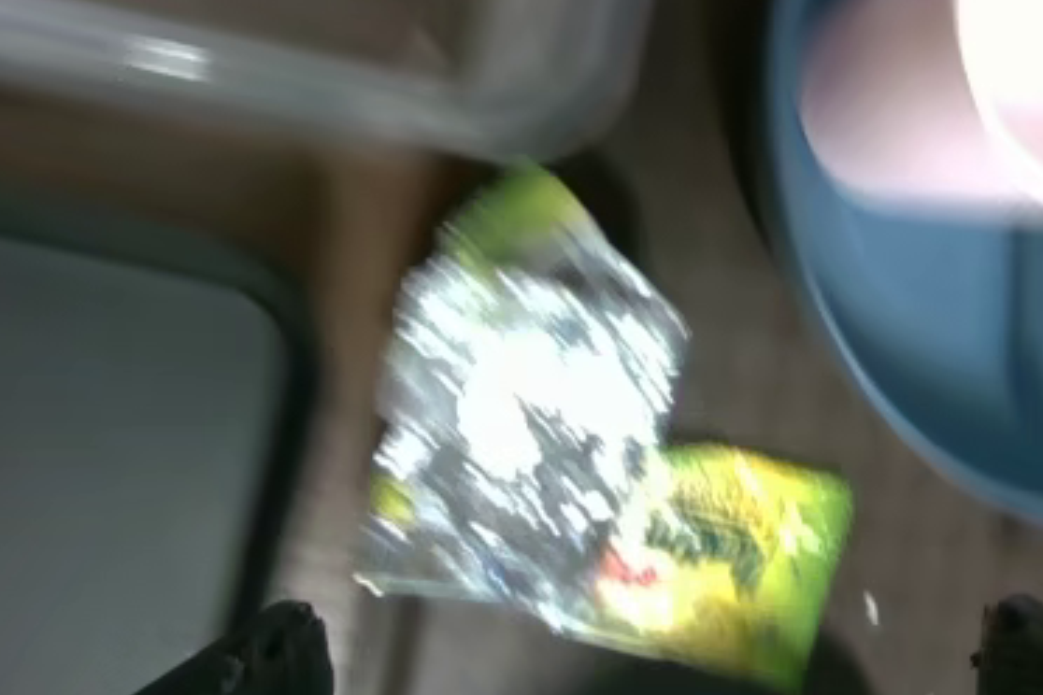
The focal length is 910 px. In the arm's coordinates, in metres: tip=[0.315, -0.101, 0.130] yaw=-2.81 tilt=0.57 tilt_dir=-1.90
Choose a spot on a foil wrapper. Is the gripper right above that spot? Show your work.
Foil wrapper: pixel (536, 346)
Where the gripper would land: (451, 465)
Gap right in the image ≈ 0.016 m
Gap up in the image ≈ 0.027 m
Image right, in the arm's axes = (cos(yaw), sin(yaw)) = (cos(-2.81), sin(-2.81)) = (-0.946, -0.326)
Image up, in the arm's axes = (-sin(yaw), cos(yaw)) = (0.326, -0.946)
Move = gap right × image right + gap up × image up = 0.016 × (-0.946, -0.326) + 0.027 × (0.326, -0.946) = (-0.006, -0.031) m
Target = tip + move = (0.315, -0.101) + (-0.006, -0.031) = (0.309, -0.132) m
Length of the move = √((-0.006)² + (-0.031)²) = 0.032 m
Lined up (within 0.02 m)? 0.032 ≥ 0.02, so no
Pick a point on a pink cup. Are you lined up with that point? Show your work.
Pink cup: pixel (1027, 79)
Where the gripper would land: (451, 465)
Gap right in the image ≈ 0.102 m
Gap up in the image ≈ 0.082 m
Image right, in the arm's axes = (cos(yaw), sin(yaw)) = (cos(-2.81), sin(-2.81)) = (-0.946, -0.326)
Image up, in the arm's axes = (-sin(yaw), cos(yaw)) = (0.326, -0.946)
Move = gap right × image right + gap up × image up = 0.102 × (-0.946, -0.326) + 0.082 × (0.326, -0.946) = (-0.070, -0.111) m
Target = tip + move = (0.315, -0.101) + (-0.070, -0.111) = (0.245, -0.212) m
Length of the move = √((-0.070)² + (-0.111)²) = 0.131 m
Lined up (within 0.02 m)? 0.131 ≥ 0.02, so no
